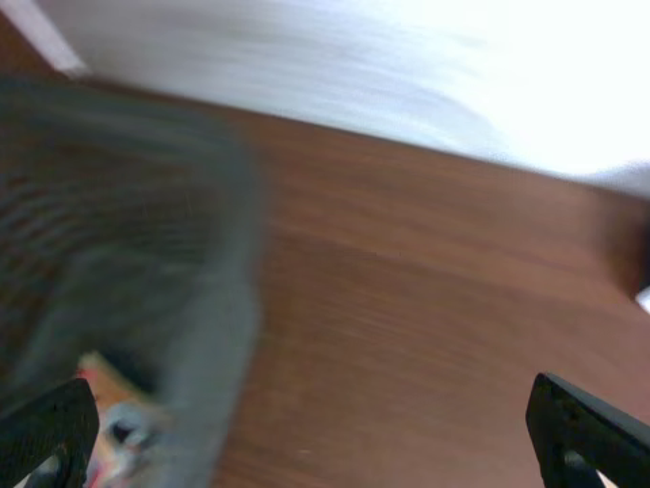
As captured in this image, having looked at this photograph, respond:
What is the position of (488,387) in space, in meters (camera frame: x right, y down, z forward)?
(0.170, 0.149, 0.459)

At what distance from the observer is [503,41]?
389mm

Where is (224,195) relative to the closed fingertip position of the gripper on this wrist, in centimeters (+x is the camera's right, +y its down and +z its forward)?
(-5.3, -6.1, 14.8)

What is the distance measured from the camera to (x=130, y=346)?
45.8 cm

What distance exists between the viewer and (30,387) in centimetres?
44.5

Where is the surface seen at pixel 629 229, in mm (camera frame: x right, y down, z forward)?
(349, -16, 508)

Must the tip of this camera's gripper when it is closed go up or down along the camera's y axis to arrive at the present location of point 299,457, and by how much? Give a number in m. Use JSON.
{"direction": "down", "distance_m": 0.183}

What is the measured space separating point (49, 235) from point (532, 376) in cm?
52.5

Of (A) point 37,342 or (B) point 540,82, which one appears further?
(A) point 37,342

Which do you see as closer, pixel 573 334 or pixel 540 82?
pixel 540 82

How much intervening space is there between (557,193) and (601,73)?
6.50 inches

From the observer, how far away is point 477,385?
460mm

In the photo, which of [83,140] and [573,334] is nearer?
[83,140]

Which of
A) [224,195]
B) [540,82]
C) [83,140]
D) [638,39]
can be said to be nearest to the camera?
[224,195]

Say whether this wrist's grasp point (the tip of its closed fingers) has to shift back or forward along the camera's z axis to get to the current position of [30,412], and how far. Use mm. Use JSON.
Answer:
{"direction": "back", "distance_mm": 21}

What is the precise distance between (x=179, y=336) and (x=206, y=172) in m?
0.25

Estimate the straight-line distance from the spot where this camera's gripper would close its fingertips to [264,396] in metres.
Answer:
0.40

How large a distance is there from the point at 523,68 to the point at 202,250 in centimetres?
35.7

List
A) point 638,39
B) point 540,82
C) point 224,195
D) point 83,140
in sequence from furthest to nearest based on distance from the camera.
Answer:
1. point 540,82
2. point 638,39
3. point 83,140
4. point 224,195

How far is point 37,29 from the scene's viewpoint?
550 mm

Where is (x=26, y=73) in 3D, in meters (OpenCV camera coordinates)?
(-0.396, -0.225, 0.568)

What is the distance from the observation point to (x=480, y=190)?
1.750 ft

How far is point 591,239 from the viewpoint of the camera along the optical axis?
19.96 inches

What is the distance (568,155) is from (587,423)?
51.0 centimetres

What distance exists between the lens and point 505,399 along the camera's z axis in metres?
0.46

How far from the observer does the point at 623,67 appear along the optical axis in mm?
382

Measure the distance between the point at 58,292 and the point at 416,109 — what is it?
0.45m
